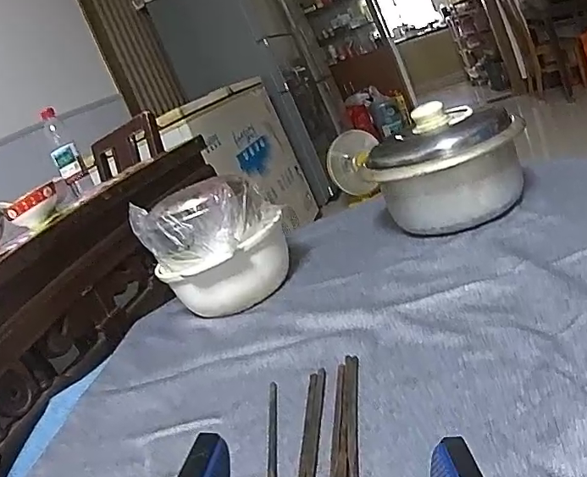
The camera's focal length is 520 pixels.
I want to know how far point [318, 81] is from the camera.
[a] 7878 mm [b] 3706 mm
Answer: b
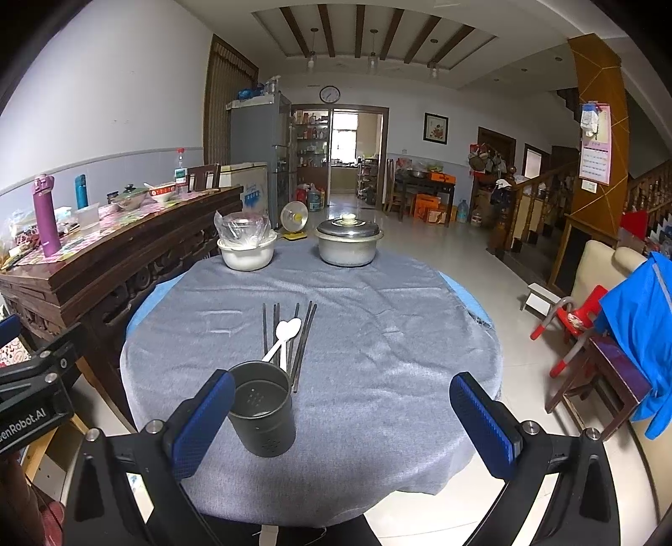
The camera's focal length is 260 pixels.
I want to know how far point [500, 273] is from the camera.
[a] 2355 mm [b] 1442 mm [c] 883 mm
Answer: a
